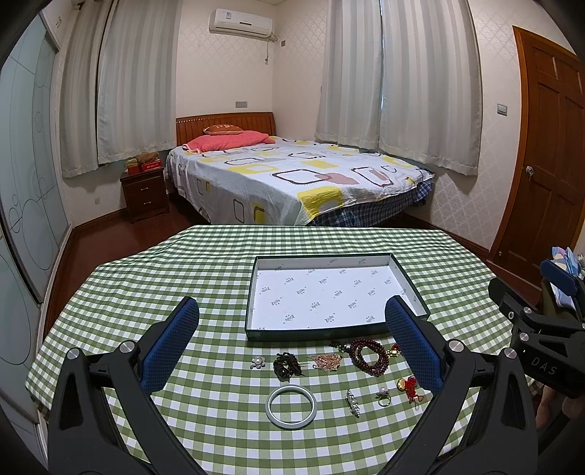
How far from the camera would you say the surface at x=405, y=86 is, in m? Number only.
1.38
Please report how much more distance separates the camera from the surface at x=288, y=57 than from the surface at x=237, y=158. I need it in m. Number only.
0.80
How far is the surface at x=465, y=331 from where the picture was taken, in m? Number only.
0.32
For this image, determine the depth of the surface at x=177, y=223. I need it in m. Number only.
1.85
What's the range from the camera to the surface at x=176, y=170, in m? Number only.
1.84
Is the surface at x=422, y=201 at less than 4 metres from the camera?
Yes
